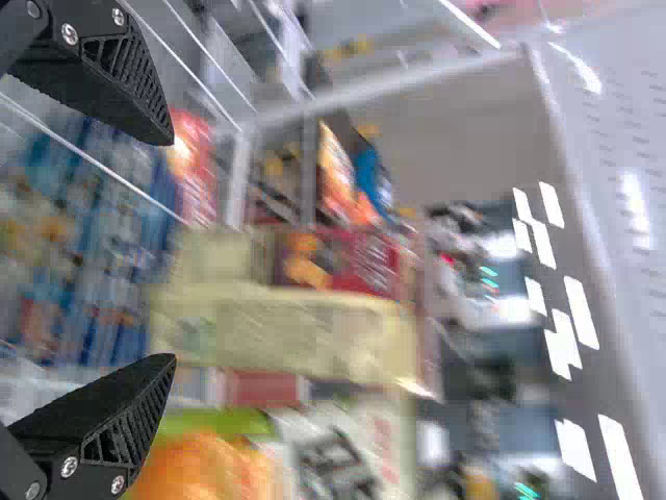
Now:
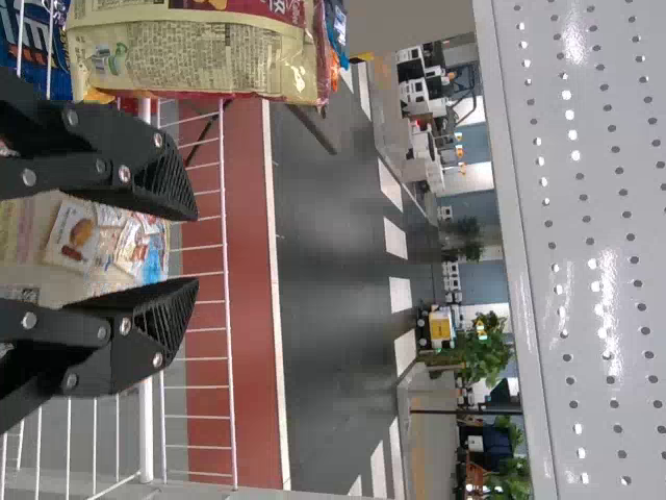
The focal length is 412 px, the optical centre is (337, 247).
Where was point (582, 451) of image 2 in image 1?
out of view
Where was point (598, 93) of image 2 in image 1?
out of view
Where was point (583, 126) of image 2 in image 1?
out of view
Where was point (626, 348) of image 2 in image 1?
out of view
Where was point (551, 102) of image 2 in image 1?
out of view
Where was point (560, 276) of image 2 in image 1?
out of view
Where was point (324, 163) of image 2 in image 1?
hidden
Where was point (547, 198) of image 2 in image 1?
out of view
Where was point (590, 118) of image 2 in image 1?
out of view
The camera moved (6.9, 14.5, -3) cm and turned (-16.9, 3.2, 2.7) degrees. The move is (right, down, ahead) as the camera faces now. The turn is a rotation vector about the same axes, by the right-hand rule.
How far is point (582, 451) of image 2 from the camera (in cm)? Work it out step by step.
Match in image 1: out of view, so can't triangulate
Depth by eye ≈ 27.6 cm
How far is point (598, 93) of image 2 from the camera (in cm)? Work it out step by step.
Match in image 1: out of view, so can't triangulate
Depth by eye ≈ 29.8 cm
